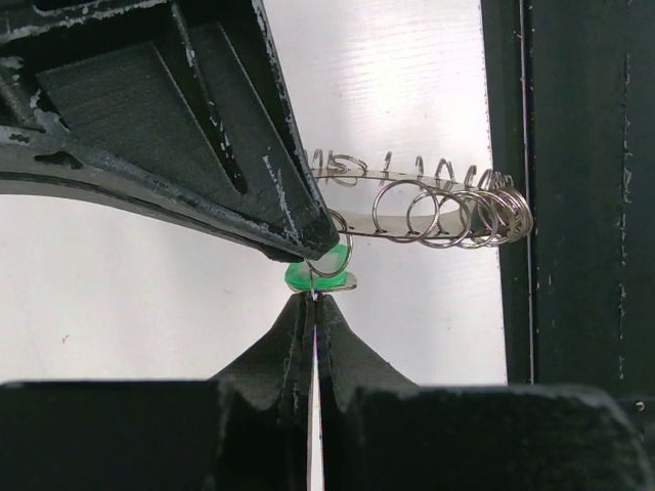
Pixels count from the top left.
How far away does the bright green-headed key at 319,275 sit from the point where this was shot? In this image, the depth of the bright green-headed key at 319,275 is roughly 15.8 cm.
what is distance of point 347,171 to the camera The depth of point 347,171 is 34.5 cm.
Could you estimate how far point 642,234 is from the camera? Point 642,234 lies at roughly 33.2 cm from the camera.
